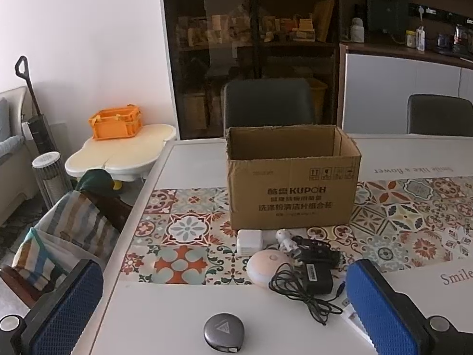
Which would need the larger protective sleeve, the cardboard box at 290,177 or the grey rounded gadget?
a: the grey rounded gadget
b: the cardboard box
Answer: b
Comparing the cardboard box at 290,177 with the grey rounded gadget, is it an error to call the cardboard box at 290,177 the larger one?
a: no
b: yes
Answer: a
